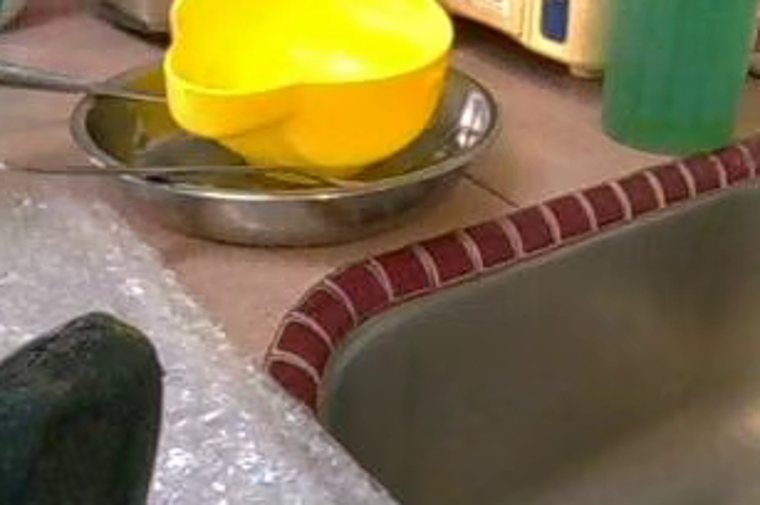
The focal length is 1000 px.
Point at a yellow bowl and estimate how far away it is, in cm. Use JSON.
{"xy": [266, 30], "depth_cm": 40.6}
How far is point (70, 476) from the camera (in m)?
0.076
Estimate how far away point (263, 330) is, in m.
0.309
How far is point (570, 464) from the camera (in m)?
0.437
